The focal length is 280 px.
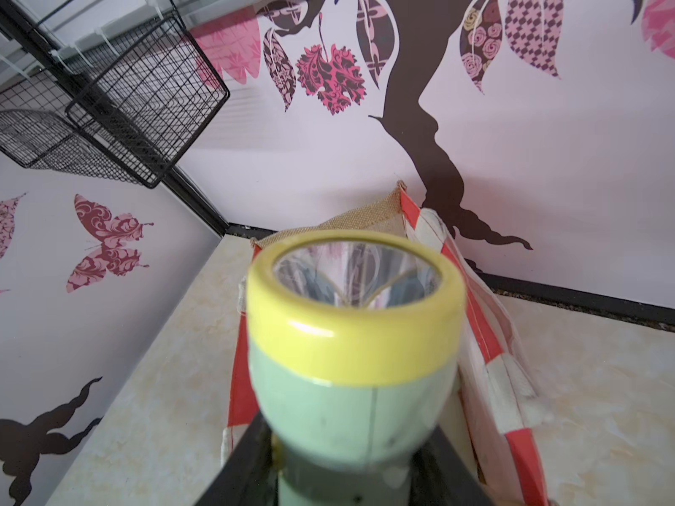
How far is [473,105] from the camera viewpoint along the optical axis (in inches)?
11.36

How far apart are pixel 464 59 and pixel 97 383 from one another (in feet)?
2.767

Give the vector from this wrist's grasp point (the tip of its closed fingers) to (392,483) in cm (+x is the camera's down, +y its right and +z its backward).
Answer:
(-0.3, 0.9, 3.6)

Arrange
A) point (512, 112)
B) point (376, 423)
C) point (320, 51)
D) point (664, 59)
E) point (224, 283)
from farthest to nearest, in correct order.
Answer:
point (224, 283), point (320, 51), point (512, 112), point (664, 59), point (376, 423)

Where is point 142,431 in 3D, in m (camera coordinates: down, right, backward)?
(0.299, -0.350, -0.526)

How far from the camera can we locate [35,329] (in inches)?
20.93

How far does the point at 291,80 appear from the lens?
35.3cm

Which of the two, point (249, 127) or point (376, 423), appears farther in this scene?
point (249, 127)

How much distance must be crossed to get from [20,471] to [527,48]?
0.970 metres

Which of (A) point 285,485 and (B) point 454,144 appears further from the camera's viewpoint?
(B) point 454,144

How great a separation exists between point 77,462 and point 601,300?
35.70 inches

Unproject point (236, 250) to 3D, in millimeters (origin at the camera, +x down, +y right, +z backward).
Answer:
(-7, -246, -698)

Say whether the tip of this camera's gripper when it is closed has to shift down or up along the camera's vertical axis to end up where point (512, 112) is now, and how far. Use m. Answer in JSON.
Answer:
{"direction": "up", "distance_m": 0.180}

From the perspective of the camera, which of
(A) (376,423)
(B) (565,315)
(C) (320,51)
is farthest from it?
(B) (565,315)

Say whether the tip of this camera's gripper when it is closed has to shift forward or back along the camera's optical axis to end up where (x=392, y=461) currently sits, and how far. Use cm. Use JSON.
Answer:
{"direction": "back", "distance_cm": 3.7}

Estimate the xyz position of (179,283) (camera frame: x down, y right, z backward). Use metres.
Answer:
(0.070, -0.398, -0.729)

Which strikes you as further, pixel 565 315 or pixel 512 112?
pixel 565 315

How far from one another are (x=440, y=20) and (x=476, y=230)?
0.874 ft

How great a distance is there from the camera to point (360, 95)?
1.088 ft

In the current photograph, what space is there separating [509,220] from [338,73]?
0.941 ft

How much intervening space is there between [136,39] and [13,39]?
25.6 cm

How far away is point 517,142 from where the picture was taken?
30.0 cm

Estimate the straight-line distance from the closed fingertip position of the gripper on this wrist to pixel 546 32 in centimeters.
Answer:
29.9

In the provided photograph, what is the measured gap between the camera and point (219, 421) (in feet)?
1.593

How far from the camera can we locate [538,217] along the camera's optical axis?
361mm

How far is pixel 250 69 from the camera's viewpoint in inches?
14.32

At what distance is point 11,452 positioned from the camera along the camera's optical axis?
21.01 inches
